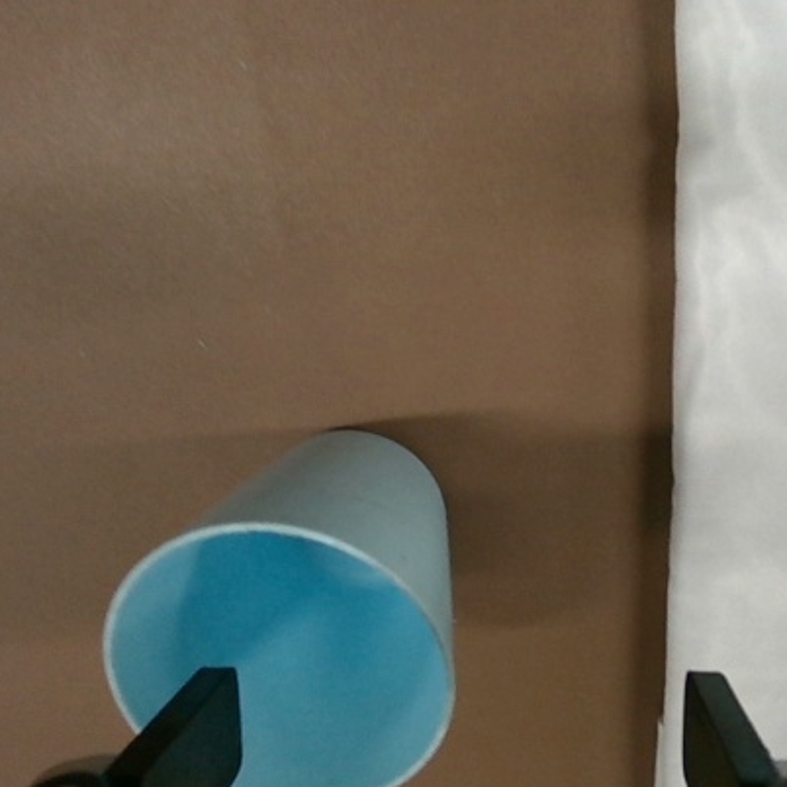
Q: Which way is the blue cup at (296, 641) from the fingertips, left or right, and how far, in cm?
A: Around 5cm left.
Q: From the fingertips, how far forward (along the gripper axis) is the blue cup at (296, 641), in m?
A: 0.06m along the approach axis.
